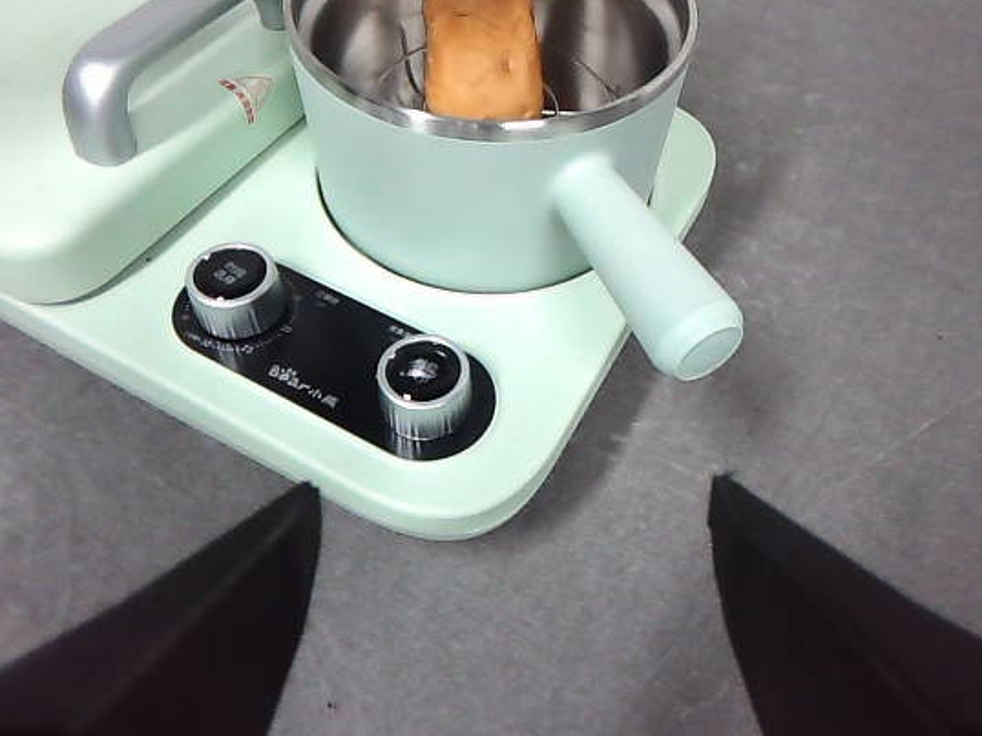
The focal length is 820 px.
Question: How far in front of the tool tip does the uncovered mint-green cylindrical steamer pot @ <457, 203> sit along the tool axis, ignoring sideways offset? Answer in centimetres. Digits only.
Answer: 18.9

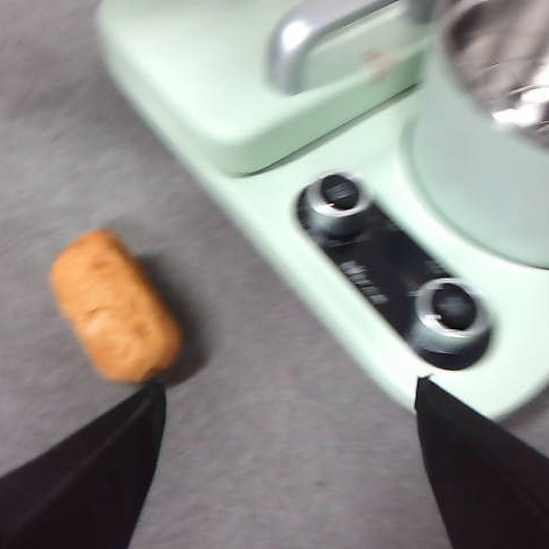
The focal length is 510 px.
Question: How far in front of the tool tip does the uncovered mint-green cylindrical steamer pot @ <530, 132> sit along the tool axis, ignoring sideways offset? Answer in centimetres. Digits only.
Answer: 12.7

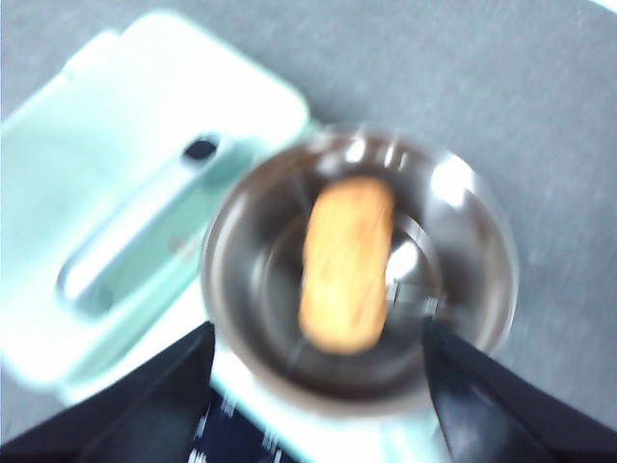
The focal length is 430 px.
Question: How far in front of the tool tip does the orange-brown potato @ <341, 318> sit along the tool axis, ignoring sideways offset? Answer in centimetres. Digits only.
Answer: 8.5

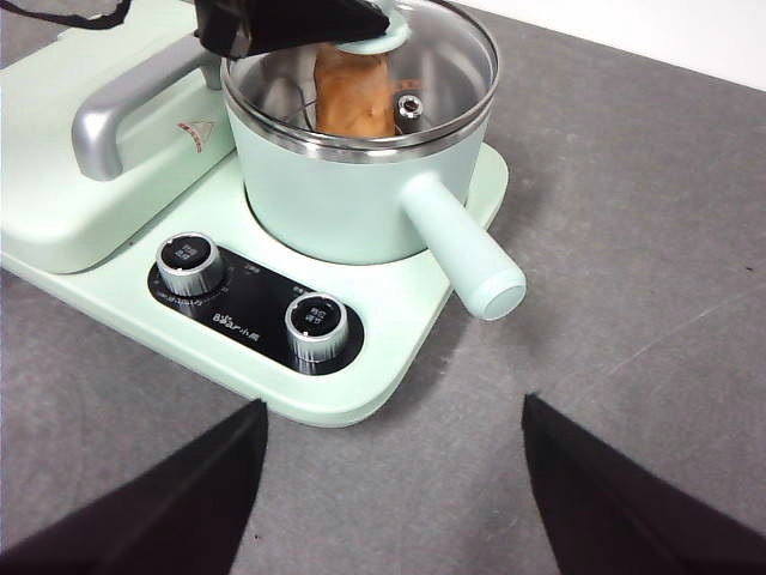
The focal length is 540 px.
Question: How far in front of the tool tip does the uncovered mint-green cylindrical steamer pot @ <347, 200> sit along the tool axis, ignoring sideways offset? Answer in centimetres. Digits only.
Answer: 18.4

